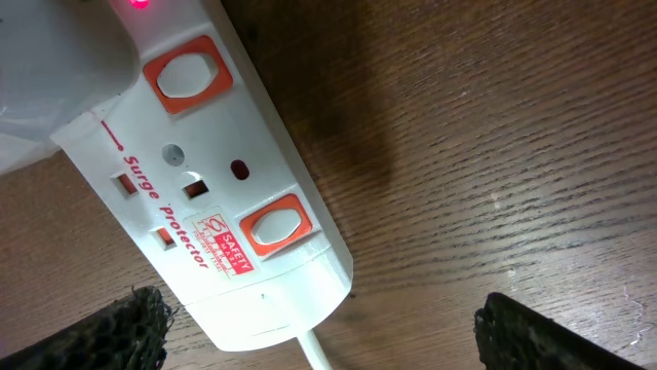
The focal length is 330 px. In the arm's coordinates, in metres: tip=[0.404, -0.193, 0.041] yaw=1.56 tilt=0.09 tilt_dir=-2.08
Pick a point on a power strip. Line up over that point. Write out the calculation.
Power strip: pixel (181, 150)
Going straight down, the gripper lands at: (332, 250)
Gap right in the image ≈ -0.048 m
Gap up in the image ≈ 0.038 m
Image right, in the arm's axes = (cos(yaw), sin(yaw)) = (cos(1.56), sin(1.56)) = (0.011, 1.000)
Image up, in the arm's axes = (-sin(yaw), cos(yaw)) = (-1.000, 0.011)
Move = gap right · image right + gap up · image up = -0.048 · (0.011, 1.000) + 0.038 · (-1.000, 0.011) = (-0.039, -0.048) m
Goal = tip + move = (0.404, -0.193) + (-0.039, -0.048) = (0.365, -0.241) m
Distance to move = √((-0.039)² + (-0.048)²) = 0.062 m
Lined up before the move (within 0.02 m)? 0.062 ≥ 0.02, so no
